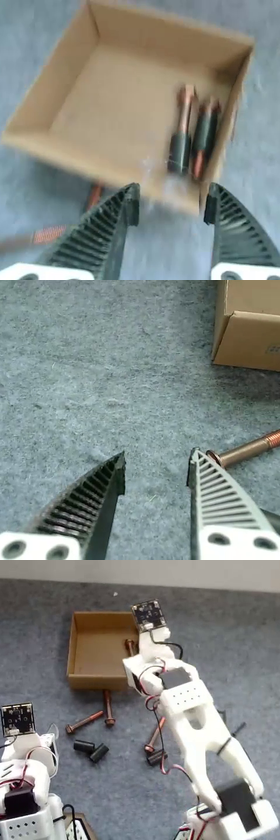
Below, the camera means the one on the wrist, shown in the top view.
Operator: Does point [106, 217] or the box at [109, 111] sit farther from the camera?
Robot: The box at [109, 111].
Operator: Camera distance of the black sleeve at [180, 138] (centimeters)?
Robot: Approximately 22.0 centimeters.
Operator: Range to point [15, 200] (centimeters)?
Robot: Approximately 23.7 centimeters.
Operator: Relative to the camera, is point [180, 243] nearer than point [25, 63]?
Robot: Yes.
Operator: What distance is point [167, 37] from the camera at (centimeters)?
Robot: Approximately 24.0 centimeters.
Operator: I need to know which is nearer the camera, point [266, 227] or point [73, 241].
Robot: Point [73, 241].
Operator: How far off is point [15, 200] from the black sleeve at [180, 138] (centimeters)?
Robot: Approximately 15.1 centimeters.
